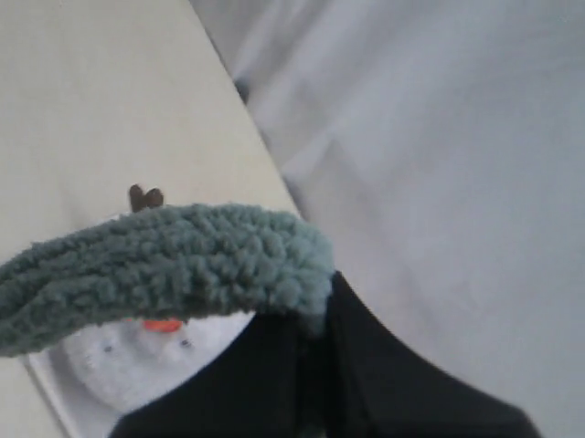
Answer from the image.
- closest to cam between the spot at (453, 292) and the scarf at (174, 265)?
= scarf at (174, 265)
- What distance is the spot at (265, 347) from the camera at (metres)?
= 0.079
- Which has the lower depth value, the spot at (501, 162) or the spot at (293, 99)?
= spot at (501, 162)
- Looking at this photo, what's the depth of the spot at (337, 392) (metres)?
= 0.076
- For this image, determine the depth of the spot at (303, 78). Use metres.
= 0.661
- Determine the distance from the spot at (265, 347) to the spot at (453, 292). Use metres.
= 0.550
